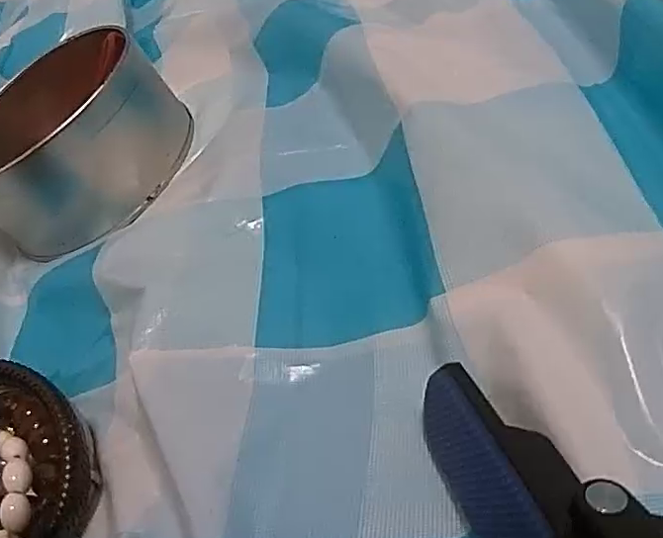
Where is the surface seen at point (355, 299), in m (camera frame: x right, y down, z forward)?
(0.006, 0.007, 0.150)

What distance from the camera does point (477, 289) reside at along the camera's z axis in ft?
0.416

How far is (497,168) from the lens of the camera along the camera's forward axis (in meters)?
0.143

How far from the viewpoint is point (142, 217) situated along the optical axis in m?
0.208

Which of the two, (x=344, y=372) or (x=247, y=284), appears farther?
(x=247, y=284)

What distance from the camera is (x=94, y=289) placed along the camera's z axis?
0.185m

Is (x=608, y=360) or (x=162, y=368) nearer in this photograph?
(x=608, y=360)

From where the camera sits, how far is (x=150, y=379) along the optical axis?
0.151 meters

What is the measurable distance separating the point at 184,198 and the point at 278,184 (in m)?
0.036

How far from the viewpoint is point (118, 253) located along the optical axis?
0.605 ft

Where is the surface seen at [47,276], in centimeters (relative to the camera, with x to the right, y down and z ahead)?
(-10.4, 0.4, 20.6)

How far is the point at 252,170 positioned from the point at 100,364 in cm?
7.9

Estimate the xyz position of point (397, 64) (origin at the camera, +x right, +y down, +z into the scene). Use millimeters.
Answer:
(21, -60, 175)

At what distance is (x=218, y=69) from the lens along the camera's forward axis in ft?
0.884

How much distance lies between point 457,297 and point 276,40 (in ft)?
0.527

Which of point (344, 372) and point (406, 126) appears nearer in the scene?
point (344, 372)

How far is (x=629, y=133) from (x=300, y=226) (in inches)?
3.76

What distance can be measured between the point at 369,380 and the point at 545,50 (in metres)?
0.111

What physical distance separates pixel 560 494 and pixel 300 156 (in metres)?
0.138

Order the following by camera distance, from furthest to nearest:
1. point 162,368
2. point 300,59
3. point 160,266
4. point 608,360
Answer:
point 300,59 → point 160,266 → point 162,368 → point 608,360

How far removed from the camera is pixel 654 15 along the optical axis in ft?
0.432

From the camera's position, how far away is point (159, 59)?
30.1 cm

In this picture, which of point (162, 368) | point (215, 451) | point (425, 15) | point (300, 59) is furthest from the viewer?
point (300, 59)
